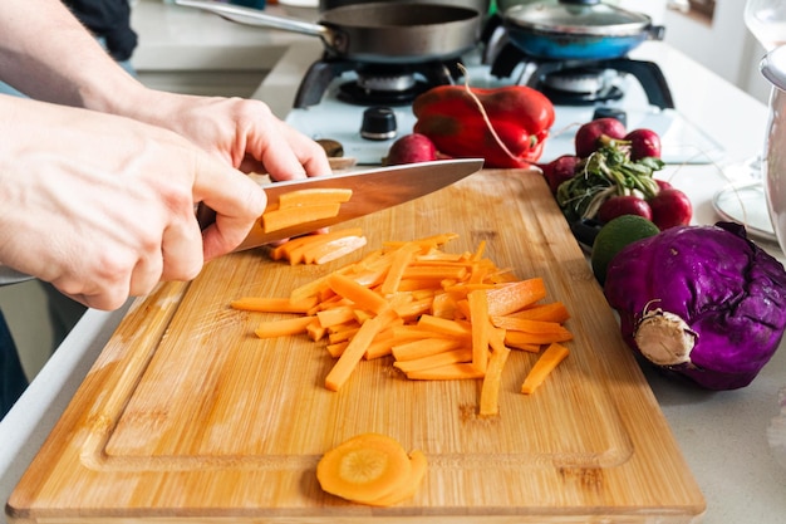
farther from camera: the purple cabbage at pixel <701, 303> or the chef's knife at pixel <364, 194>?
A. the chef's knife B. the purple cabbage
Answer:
A. the chef's knife
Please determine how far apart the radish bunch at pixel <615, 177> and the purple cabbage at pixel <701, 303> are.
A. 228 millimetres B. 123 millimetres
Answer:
A. 228 millimetres
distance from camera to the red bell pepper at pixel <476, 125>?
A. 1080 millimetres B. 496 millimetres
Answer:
A. 1080 millimetres
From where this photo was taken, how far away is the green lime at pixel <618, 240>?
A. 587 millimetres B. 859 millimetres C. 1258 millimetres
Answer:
B. 859 millimetres
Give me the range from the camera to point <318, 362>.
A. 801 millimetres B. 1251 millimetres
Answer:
A. 801 millimetres
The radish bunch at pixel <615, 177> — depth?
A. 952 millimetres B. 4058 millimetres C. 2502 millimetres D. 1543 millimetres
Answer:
A. 952 millimetres
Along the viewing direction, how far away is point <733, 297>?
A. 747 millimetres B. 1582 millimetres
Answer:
A. 747 millimetres
